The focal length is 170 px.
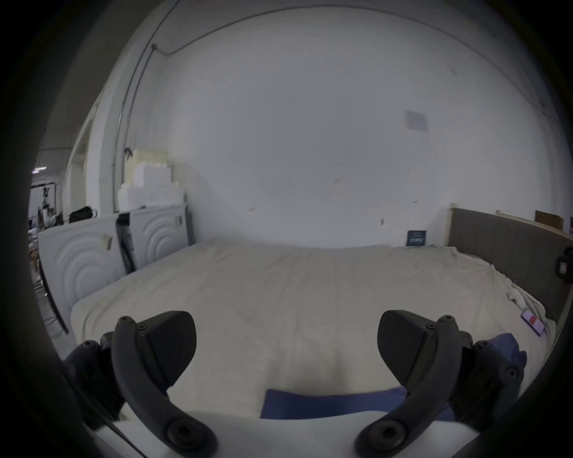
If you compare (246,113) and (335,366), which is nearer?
(335,366)

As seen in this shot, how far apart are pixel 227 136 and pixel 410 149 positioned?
1.43 meters

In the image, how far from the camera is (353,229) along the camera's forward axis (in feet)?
3.76

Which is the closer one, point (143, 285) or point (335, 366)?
point (335, 366)

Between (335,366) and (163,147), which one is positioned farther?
(163,147)

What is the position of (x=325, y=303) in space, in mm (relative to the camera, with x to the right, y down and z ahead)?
(129, 246, 523)

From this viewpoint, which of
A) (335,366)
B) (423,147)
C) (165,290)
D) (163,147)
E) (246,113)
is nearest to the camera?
(335,366)

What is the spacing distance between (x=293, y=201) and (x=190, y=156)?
1.07m

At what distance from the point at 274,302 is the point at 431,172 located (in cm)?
136.5

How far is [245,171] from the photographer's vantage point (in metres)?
1.24

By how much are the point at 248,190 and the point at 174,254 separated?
0.72 m

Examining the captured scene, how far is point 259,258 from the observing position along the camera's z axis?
0.94 m

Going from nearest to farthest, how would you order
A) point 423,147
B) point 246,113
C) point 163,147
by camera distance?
1. point 423,147
2. point 246,113
3. point 163,147

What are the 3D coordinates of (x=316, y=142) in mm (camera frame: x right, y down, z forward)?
(210, -618, 1079)

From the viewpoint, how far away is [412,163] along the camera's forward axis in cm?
94.6

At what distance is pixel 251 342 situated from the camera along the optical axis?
36.4 cm

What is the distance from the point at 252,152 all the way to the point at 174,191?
28.81 inches

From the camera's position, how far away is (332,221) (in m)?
1.17

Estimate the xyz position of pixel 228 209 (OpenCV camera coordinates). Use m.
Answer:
(-0.484, -0.169, 1.333)

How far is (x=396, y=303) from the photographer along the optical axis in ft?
1.53

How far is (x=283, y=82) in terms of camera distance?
1014mm

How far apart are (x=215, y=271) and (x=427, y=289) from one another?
956 mm

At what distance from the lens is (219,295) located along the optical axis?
0.57 metres
